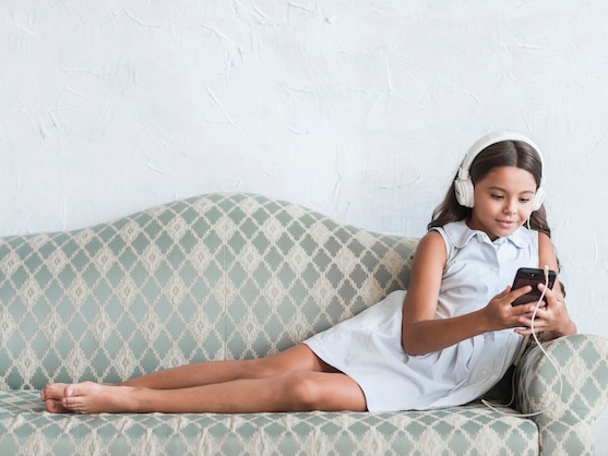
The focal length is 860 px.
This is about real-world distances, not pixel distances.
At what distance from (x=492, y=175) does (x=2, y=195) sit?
1.74 metres

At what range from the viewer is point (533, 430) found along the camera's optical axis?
6.67 feet

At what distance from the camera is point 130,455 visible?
2.03m

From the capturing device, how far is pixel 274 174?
118 inches

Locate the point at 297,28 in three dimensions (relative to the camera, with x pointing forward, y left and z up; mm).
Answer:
(2981, 23, 693)

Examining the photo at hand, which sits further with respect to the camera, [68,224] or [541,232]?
[68,224]

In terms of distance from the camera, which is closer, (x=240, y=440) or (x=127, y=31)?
(x=240, y=440)

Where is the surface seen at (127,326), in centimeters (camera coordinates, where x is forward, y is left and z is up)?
(270, 56, -31)

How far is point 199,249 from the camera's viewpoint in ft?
9.03

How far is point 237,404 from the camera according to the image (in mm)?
2212

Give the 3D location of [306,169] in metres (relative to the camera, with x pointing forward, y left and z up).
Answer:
(2.99, -0.01, 0.20)

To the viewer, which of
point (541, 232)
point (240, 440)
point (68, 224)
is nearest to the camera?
point (240, 440)

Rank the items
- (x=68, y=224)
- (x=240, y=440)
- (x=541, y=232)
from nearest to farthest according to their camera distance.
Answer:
(x=240, y=440) → (x=541, y=232) → (x=68, y=224)

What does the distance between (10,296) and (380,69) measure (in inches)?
56.9

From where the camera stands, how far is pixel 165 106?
9.90 feet

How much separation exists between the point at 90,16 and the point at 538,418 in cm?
203

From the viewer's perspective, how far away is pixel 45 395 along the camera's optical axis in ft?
7.38

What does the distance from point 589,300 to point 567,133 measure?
58 cm

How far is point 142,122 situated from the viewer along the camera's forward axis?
9.92 feet

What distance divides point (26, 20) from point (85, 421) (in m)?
1.59

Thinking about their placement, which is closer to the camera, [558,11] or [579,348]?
[579,348]

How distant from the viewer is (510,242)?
8.20 feet

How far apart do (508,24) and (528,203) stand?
32.0 inches
